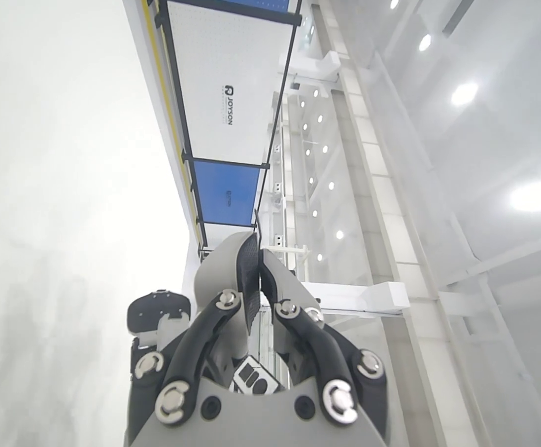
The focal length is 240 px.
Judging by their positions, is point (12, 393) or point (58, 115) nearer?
point (12, 393)

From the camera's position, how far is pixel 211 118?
210.3cm

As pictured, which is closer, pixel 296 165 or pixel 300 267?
pixel 300 267

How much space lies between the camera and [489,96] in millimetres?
2493

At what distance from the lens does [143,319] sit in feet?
0.68

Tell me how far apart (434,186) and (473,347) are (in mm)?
1861

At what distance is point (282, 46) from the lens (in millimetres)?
1774

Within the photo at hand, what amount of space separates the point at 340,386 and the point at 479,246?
3108 mm

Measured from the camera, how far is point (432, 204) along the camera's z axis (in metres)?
2.97

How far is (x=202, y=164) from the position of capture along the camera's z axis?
8.126 ft

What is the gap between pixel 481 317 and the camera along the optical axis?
216.2 centimetres

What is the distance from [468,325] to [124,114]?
316.0 cm

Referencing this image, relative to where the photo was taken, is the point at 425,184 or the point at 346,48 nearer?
the point at 425,184

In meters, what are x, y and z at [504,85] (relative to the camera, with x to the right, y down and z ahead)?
(2.271, -1.343, 2.355)

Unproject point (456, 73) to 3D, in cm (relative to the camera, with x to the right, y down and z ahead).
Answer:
(219.7, -177.3, 293.1)

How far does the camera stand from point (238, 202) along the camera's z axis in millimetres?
3024

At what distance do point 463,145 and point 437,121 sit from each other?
57.0 cm

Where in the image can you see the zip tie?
[256, 219]
